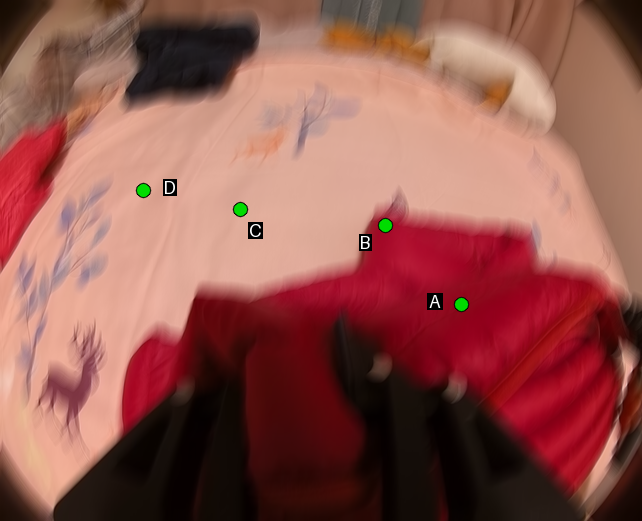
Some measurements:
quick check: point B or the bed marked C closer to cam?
point B
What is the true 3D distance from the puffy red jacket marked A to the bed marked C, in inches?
approximately 7.6 inches
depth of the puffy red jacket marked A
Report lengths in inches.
approximately 4.7 inches
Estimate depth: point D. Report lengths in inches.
approximately 8.7 inches
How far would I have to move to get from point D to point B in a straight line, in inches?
approximately 10.1 inches
